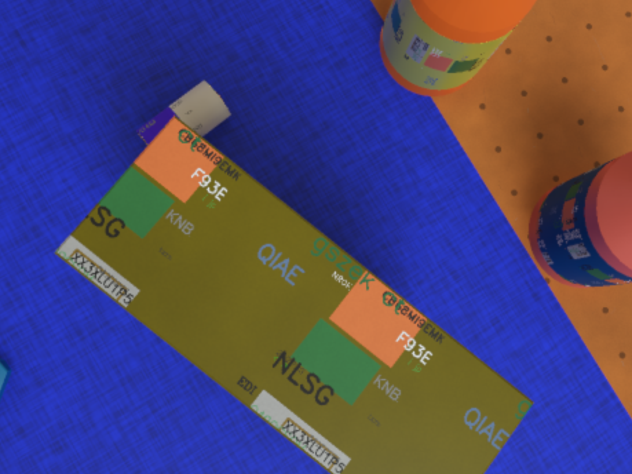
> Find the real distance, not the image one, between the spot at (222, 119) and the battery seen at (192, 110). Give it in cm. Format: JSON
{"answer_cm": 2.0}
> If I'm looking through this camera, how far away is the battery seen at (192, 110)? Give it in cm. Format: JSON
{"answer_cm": 47.0}
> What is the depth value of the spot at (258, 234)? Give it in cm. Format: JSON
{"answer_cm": 26.6}
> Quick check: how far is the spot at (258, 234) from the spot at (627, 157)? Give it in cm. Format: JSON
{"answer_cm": 22.4}
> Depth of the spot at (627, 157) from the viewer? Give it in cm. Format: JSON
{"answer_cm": 39.8}
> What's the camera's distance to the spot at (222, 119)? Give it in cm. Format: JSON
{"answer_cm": 48.2}
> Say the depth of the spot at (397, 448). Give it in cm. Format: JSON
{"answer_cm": 26.2}
